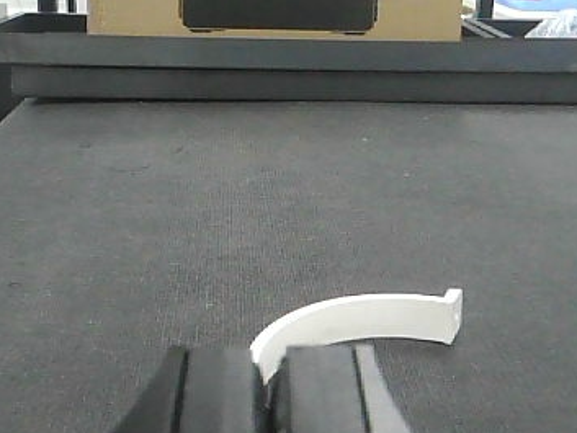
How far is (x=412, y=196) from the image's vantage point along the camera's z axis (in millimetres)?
675

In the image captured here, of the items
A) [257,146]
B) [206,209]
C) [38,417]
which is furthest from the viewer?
[257,146]

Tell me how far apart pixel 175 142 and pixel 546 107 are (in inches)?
17.93

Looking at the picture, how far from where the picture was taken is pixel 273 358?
1.376 ft

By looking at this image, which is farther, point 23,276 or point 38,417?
point 23,276

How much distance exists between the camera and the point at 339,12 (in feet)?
3.155

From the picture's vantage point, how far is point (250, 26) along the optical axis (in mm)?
957

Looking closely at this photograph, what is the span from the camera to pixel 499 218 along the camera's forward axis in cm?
63.7

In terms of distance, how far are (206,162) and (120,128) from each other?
15.4cm

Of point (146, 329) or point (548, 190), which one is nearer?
point (146, 329)

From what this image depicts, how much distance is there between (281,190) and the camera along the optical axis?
2.243 ft

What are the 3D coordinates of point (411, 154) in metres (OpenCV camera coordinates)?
(0.120, -0.061, 0.791)

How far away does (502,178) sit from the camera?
2.391ft

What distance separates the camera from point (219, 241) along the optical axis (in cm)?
57.9

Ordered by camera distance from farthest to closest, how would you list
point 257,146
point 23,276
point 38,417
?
point 257,146
point 23,276
point 38,417

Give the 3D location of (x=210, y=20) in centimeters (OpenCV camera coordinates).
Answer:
(-9.4, -23.5, 95.0)

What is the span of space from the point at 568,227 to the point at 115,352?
0.362m

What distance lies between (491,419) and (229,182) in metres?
0.359

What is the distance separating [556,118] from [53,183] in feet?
1.852

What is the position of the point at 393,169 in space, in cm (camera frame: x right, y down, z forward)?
(9.6, -4.4, 74.5)

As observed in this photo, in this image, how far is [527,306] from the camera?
505mm

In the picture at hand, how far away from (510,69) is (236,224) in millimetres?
509
